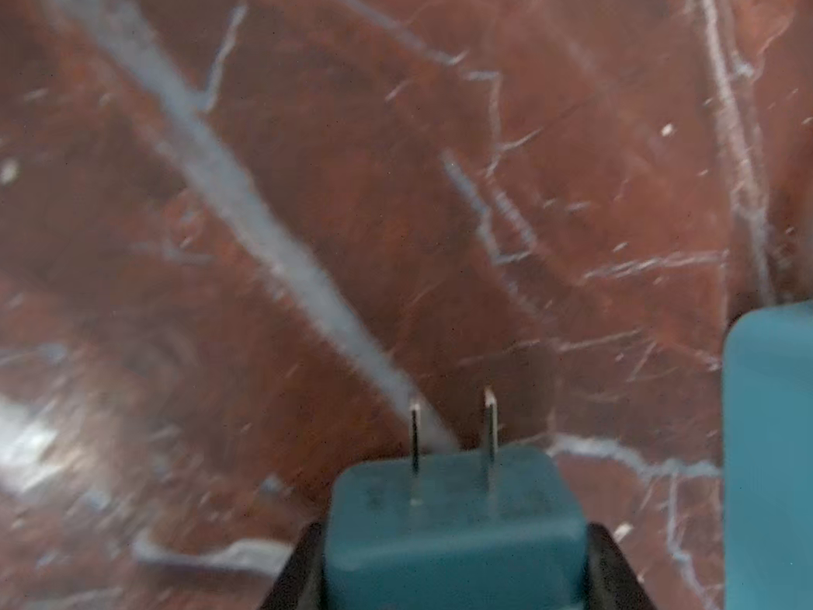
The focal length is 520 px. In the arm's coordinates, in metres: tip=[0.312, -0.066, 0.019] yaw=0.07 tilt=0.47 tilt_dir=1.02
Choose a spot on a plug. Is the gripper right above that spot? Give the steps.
Plug: at (442, 522)
Spot straight below the gripper: (464, 561)
Offset right in the picture ≈ -0.006 m
Offset up in the picture ≈ 0.013 m
Picture right, in the arm's axes = (cos(yaw), sin(yaw)) = (cos(0.07), sin(0.07)) = (0.998, 0.070)
Picture up, in the arm's axes = (-sin(yaw), cos(yaw)) = (-0.070, 0.998)
Move = offset right * picture right + offset up * picture up = -0.006 * (0.998, 0.070) + 0.013 * (-0.070, 0.998) = (-0.007, 0.013) m
Target = tip + move = (0.312, -0.066) + (-0.007, 0.013) = (0.305, -0.053) m
Distance to move = sqrt((-0.007)^2 + 0.013^2) = 0.015 m
Lined up (within 0.02 m)? 0.015 < 0.02, so yes
